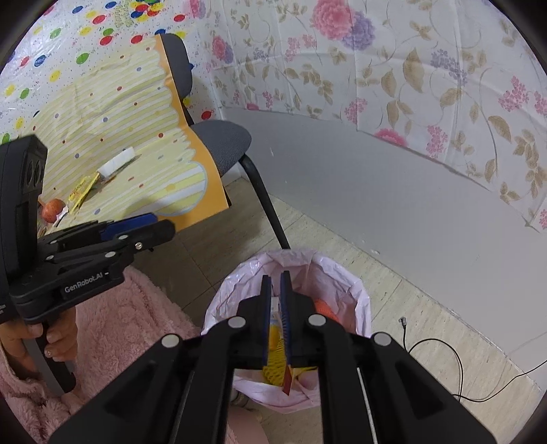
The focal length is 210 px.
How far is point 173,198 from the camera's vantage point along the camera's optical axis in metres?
0.273

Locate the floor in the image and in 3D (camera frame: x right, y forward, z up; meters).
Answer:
(427, 307), at (0.479, 0.490, -0.239)

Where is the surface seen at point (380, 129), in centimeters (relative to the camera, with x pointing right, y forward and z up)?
(22.9, 36.9, 21.6)

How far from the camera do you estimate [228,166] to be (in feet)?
1.008

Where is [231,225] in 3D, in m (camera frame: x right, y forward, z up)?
(-0.175, 0.880, 0.023)

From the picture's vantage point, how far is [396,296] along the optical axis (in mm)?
547

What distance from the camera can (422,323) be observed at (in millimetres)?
469

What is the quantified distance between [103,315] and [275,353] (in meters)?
0.323

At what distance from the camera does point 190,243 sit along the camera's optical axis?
84.6 cm

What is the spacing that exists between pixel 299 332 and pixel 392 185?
47.2cm

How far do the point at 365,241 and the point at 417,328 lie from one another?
33.0 centimetres

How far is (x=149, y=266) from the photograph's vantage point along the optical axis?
2.592 feet

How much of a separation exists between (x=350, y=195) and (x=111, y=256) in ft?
1.916

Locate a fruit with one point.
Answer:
(53, 208)

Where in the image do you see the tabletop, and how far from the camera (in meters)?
(113, 113), 0.394 meters

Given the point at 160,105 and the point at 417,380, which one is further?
the point at 160,105

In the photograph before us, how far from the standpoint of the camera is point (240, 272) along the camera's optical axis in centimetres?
37.7

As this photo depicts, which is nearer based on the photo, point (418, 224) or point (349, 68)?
point (349, 68)

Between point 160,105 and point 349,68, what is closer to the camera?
point 349,68

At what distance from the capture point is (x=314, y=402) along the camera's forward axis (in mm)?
213
